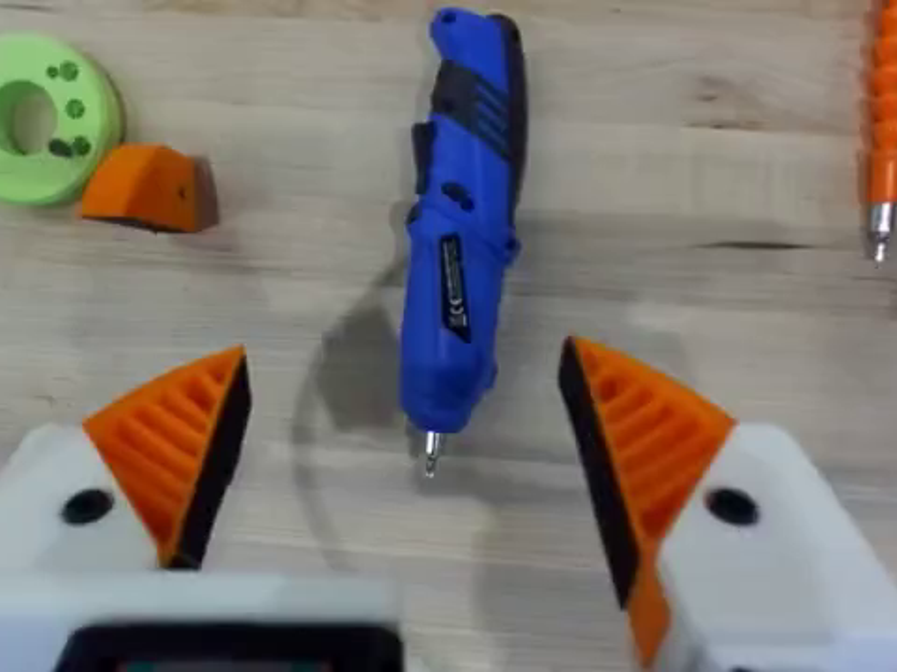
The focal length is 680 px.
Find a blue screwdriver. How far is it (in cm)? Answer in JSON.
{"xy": [460, 223], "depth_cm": 32.1}
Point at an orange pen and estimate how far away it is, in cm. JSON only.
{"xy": [890, 112], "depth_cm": 33.6}
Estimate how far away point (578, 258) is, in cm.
36.0
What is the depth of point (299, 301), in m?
0.370
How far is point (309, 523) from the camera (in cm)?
37.7
